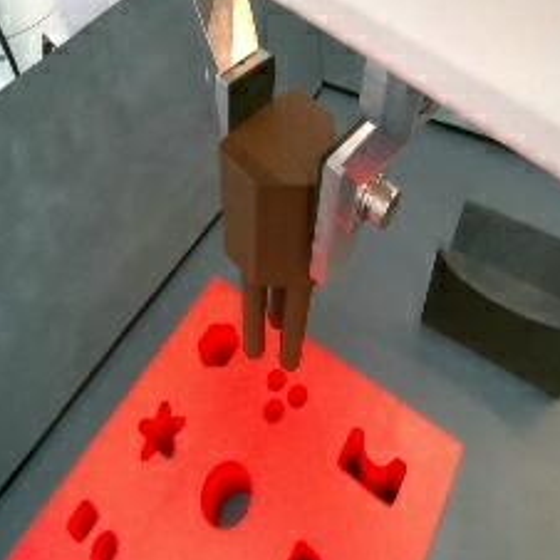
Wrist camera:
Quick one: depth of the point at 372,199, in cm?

10.9 cm.

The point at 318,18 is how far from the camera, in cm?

8.2 cm.

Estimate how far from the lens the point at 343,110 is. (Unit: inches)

22.2 in.

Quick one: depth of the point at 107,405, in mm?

363 mm.

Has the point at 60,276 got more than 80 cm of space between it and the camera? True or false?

False.

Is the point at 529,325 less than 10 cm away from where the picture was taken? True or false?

False.

